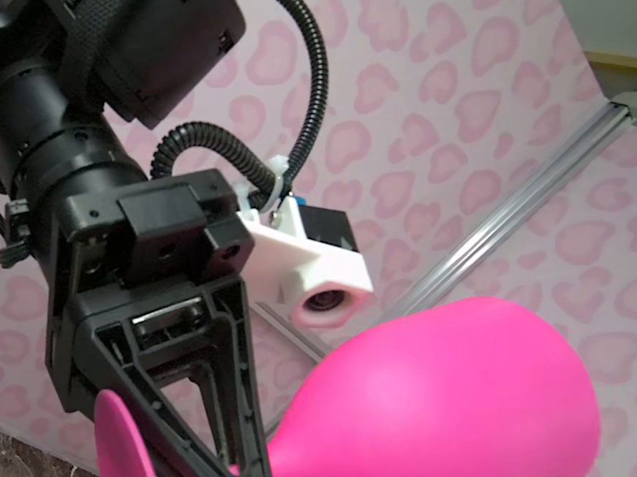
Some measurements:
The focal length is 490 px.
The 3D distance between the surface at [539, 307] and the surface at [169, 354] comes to 78.2 centimeters.
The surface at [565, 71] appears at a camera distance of 91.1 centimeters.
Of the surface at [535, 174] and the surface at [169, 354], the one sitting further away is the surface at [535, 174].
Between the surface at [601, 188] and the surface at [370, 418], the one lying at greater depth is the surface at [601, 188].
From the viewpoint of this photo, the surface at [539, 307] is 85.8 centimeters away.
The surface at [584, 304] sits 82.9 centimeters from the camera.
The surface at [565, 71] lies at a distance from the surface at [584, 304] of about 32.8 centimeters.
